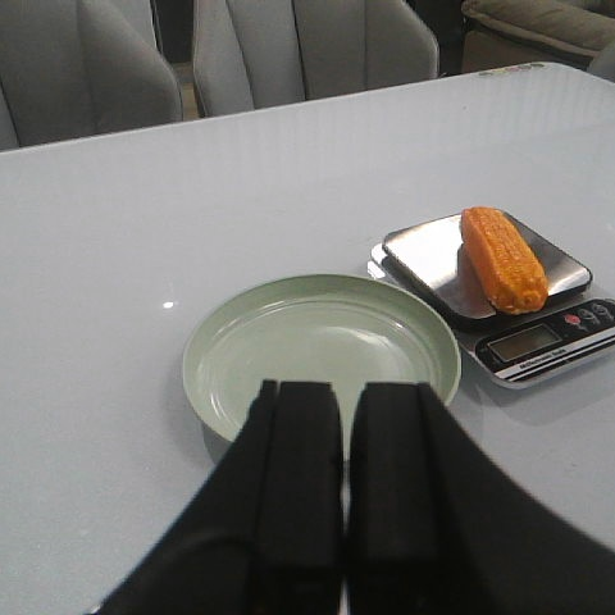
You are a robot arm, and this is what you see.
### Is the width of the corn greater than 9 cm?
nope

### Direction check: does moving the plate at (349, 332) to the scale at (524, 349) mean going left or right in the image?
right

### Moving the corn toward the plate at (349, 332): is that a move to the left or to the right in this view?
left

